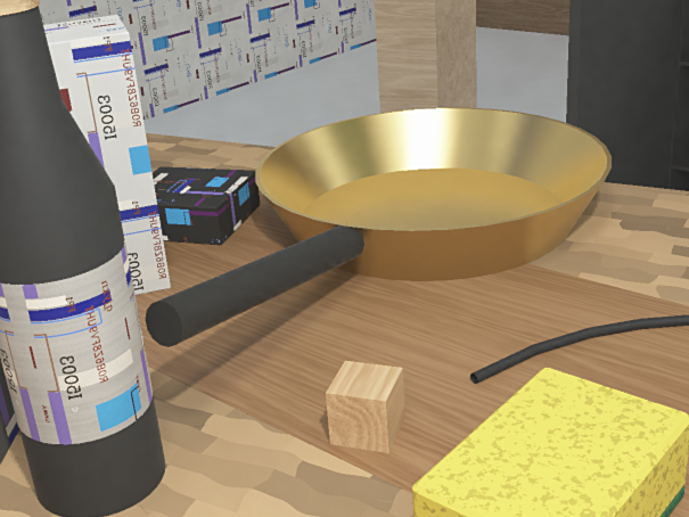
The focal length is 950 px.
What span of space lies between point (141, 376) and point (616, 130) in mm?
1018

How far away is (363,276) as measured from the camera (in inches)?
23.68

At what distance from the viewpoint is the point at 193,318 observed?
42.8cm

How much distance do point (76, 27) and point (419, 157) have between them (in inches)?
11.93

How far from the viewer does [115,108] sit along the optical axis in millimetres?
547

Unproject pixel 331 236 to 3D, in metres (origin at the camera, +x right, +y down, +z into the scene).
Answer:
(-0.007, -0.013, 0.543)

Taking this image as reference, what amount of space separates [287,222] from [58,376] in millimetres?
262

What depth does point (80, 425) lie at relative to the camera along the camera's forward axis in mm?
387

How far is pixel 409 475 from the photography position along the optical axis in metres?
0.422

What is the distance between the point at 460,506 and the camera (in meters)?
0.341

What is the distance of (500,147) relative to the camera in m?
0.738

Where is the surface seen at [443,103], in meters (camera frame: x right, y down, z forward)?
(0.224, -0.352, 2.159)

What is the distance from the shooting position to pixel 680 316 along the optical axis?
20.47 inches

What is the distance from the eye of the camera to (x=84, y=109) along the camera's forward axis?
542 millimetres

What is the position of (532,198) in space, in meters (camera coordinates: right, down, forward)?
(0.134, -0.043, 0.685)

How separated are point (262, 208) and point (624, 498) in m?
0.424
